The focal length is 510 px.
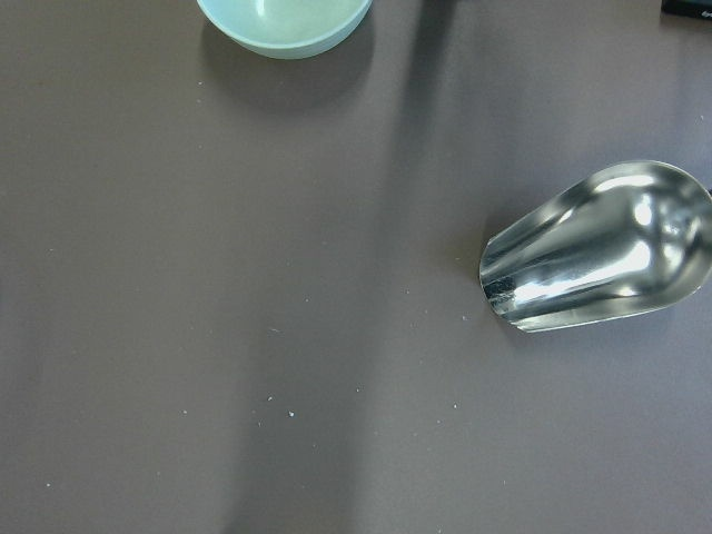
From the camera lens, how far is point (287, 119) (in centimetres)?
39.0

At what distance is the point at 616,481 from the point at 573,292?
0.447 ft

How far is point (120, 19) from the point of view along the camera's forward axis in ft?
1.334

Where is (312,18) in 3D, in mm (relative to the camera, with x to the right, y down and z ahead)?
(-34, -188, 391)

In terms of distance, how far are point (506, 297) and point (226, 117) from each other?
9.74 inches

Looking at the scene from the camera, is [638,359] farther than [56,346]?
No

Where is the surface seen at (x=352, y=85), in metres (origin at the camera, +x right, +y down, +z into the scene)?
(-0.004, -0.136, 0.388)

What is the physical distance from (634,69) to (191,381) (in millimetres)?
396

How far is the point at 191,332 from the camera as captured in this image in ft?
1.261

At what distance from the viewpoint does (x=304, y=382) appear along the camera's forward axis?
1.231 ft

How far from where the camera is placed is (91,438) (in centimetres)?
38.4

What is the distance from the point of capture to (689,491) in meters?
0.350

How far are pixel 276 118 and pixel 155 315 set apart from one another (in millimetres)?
175

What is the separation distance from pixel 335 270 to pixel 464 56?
18.7 centimetres

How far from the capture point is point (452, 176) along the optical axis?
1.239ft

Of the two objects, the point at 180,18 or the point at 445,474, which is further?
the point at 180,18

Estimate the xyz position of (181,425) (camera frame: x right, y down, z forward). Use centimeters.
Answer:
(-13.0, 11.8, 38.0)

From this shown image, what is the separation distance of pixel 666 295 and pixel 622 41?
0.188m

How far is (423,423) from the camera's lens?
367 millimetres

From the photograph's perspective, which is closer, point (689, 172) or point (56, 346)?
point (689, 172)

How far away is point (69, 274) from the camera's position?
39.5cm
